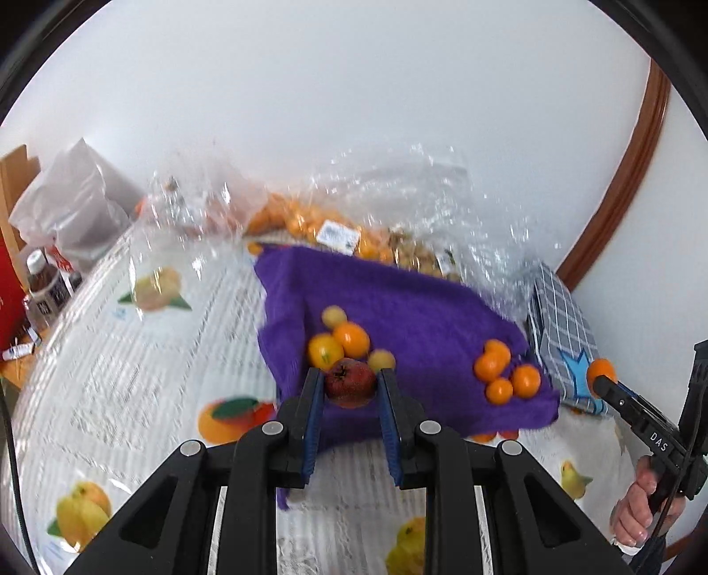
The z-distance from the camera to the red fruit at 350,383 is 0.113 m.
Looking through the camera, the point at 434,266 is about 0.406 m away.
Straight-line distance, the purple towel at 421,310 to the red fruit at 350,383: 0.259 m.
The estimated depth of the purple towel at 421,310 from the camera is 0.353 m.
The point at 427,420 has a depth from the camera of 0.079 m.
